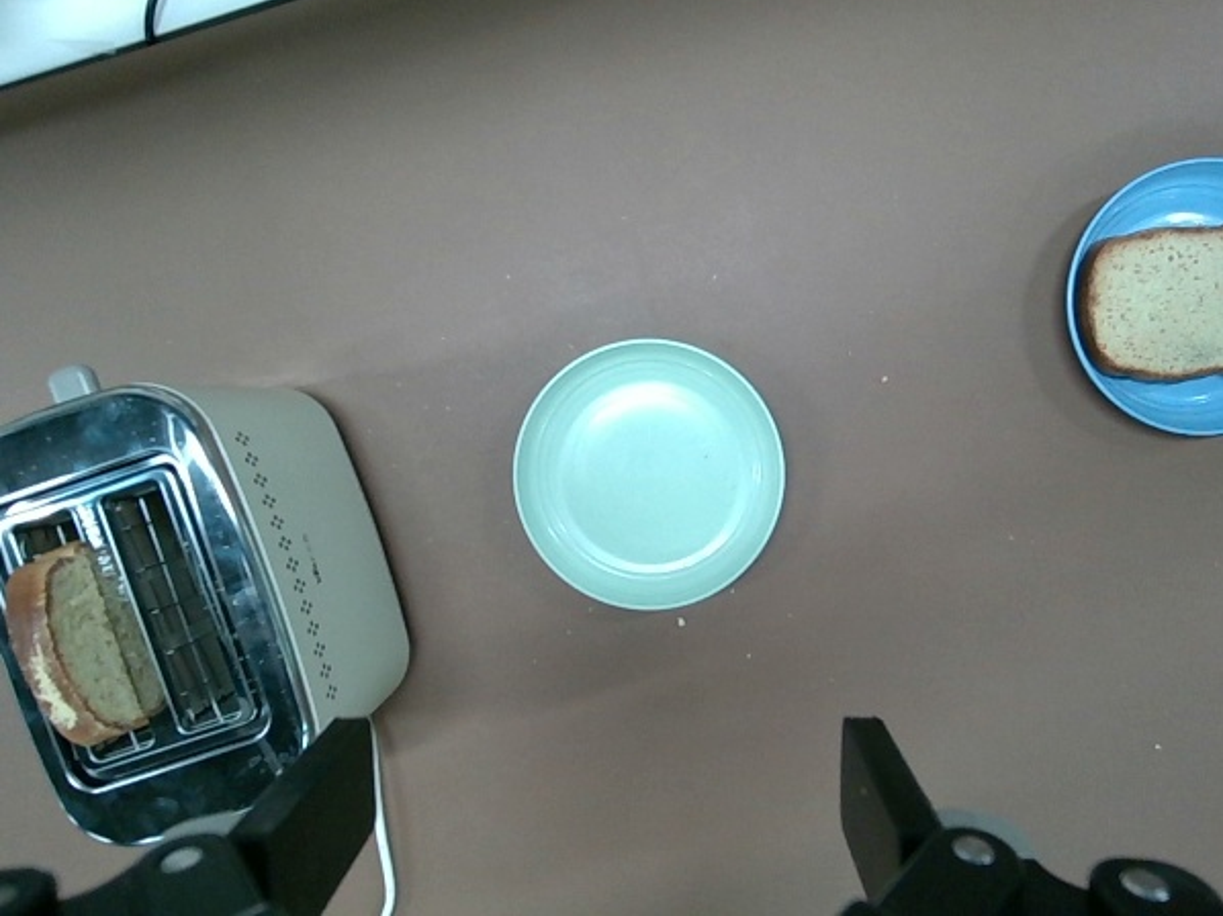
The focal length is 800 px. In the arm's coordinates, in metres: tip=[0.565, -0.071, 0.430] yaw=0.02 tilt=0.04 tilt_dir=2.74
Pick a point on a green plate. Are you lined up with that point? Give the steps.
Green plate: pixel (647, 456)
Going straight down, the gripper lands at: (672, 476)
Gap right in the picture ≈ -0.019 m
Gap up in the picture ≈ 0.015 m
Picture right, in the arm's axes = (cos(yaw), sin(yaw)) = (cos(0.02), sin(0.02)) = (1.000, 0.020)
Picture up, in the arm's axes = (-sin(yaw), cos(yaw)) = (-0.020, 1.000)
Move = gap right * picture right + gap up * picture up = -0.019 * (1.000, 0.020) + 0.015 * (-0.020, 1.000) = (-0.019, 0.015) m
New position = tip + move = (0.565, -0.071) + (-0.019, 0.015) = (0.546, -0.056) m
Distance to move = sqrt((-0.019)^2 + 0.015^2) = 0.024 m
Lined up (within 0.02 m)? 0.024 >= 0.02, so no
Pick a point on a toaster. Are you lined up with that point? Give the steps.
Toaster: pixel (215, 497)
Going straight down, the gripper lands at: (672, 476)
Gap right in the picture ≈ -0.242 m
Gap up in the picture ≈ 0.014 m, ignoring height (the point only appears below the landing spot because of the viewpoint)
Picture right, in the arm's axes = (cos(yaw), sin(yaw)) = (cos(0.02), sin(0.02)) = (1.000, 0.020)
Picture up, in the arm's axes = (-sin(yaw), cos(yaw)) = (-0.020, 1.000)
Move = gap right * picture right + gap up * picture up = -0.242 * (1.000, 0.020) + 0.014 * (-0.020, 1.000) = (-0.242, 0.009) m
New position = tip + move = (0.565, -0.071) + (-0.242, 0.009) = (0.323, -0.062) m
Distance to move = sqrt((-0.242)^2 + 0.009^2) = 0.242 m
Lined up (within 0.02 m)? 0.242 >= 0.02, so no
